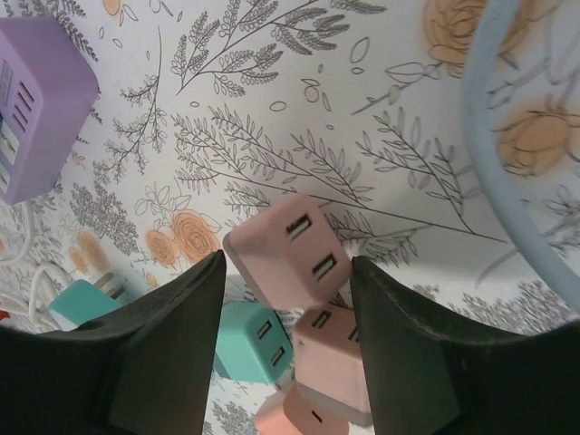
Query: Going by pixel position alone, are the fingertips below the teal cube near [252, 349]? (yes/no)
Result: No.
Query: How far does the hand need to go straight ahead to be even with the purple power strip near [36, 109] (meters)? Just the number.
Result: 0.082
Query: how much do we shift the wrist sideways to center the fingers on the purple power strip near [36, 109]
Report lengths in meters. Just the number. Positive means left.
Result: 0.135
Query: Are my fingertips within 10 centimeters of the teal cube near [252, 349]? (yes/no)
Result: Yes.
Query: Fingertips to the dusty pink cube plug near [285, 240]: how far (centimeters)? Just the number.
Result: 2.2
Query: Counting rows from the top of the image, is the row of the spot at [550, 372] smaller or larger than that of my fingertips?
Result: Larger.
